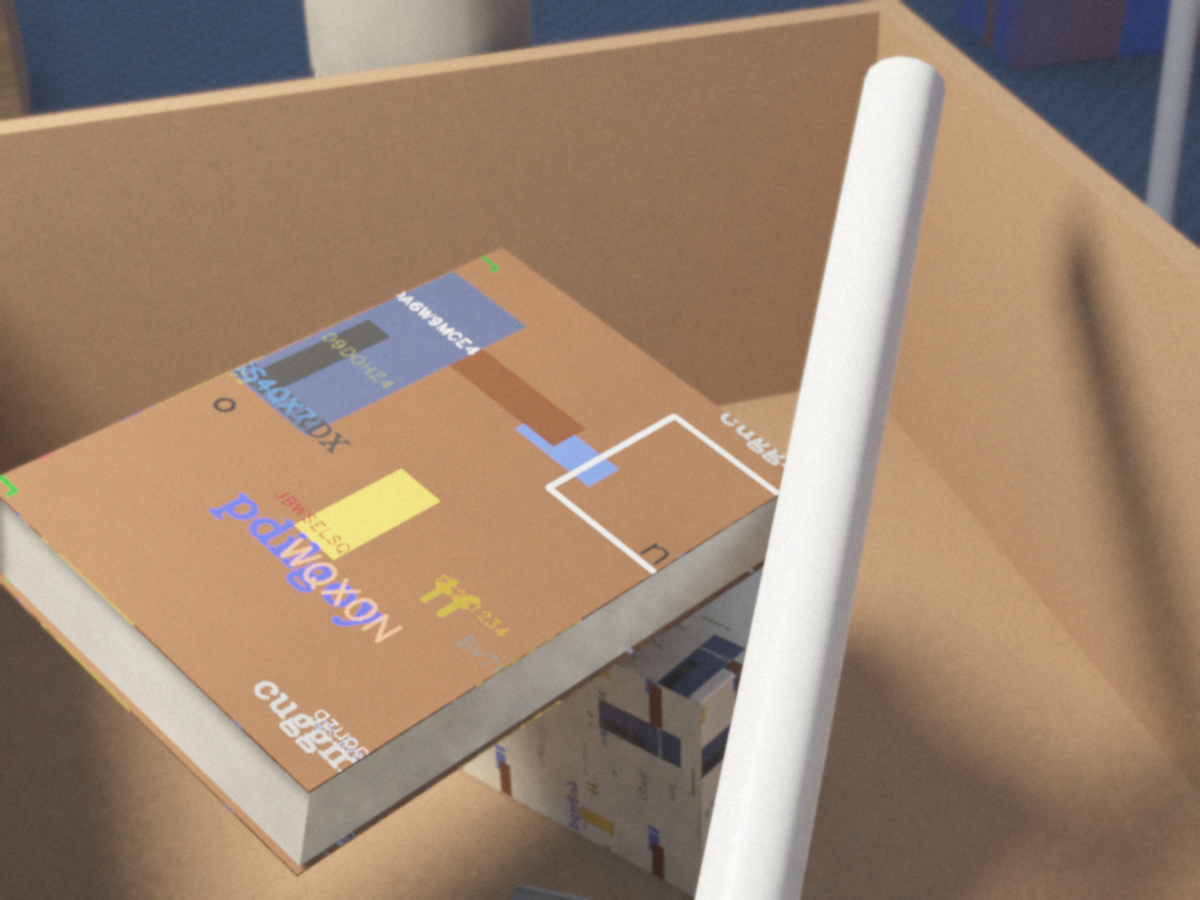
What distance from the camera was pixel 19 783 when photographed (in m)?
0.70

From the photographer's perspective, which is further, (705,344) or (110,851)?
(705,344)

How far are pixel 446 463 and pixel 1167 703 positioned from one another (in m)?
0.27

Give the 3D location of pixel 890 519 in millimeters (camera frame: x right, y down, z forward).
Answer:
(113, 27, 813)

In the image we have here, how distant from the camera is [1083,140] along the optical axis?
2589 mm

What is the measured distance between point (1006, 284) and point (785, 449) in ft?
0.47

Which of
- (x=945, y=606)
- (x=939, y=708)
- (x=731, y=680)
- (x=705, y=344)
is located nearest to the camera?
(x=731, y=680)

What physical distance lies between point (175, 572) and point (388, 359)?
0.10 meters

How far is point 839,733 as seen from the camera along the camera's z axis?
2.319 feet

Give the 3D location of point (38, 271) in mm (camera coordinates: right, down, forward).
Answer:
(-206, -66, 767)

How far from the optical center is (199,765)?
51.0 centimetres

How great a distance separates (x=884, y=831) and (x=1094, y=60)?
2.30 metres

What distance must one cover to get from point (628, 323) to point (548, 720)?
24.5 cm

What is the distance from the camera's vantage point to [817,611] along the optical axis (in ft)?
1.77

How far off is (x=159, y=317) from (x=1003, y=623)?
1.098ft

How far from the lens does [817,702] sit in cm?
52.8

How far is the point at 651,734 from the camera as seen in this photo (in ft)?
2.04

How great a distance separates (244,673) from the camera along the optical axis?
49.4 centimetres

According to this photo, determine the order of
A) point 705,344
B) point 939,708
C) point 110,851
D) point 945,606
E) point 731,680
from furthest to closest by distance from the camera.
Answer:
point 705,344, point 945,606, point 939,708, point 110,851, point 731,680

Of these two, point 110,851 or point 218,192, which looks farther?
point 218,192

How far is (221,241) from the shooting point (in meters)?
0.78

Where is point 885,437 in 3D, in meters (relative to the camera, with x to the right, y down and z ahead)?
(0.118, -0.005, 0.863)

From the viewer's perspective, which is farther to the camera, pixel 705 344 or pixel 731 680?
pixel 705 344
